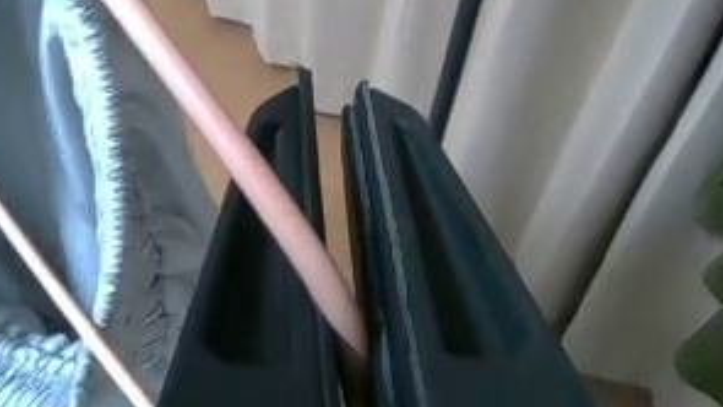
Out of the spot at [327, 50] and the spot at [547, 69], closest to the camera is the spot at [547, 69].
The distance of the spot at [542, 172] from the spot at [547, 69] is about 169 millimetres.
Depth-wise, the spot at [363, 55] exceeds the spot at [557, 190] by 228 millimetres.
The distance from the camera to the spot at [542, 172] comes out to 1059 millimetres.
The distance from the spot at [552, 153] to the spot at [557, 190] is 53 millimetres.
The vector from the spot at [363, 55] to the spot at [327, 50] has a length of 61 millimetres.
